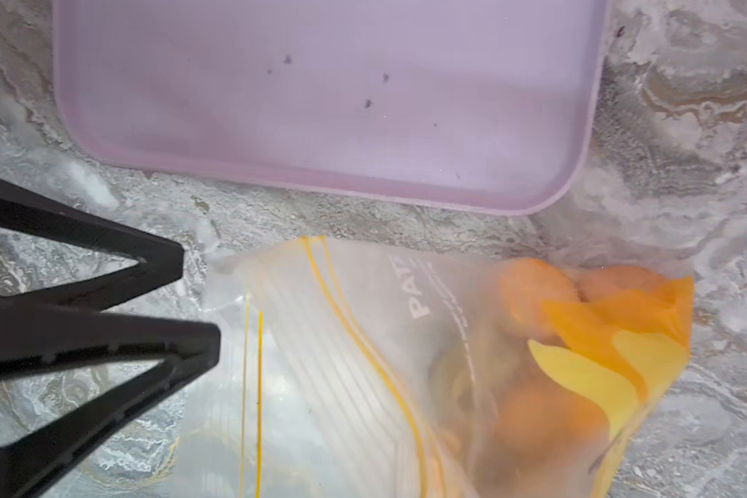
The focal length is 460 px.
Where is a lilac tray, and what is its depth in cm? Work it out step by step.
Pixel: (316, 30)
Endpoints: (54, 42), (600, 42)
Apparent size = 600 - 54 = 546 px
True size: about 27.4 cm
Distance from the camera = focal length * true size / apparent size = 460 * 27.4 / 546 = 23.1 cm
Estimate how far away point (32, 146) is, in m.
0.26
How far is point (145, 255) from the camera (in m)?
0.17
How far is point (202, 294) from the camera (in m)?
0.26
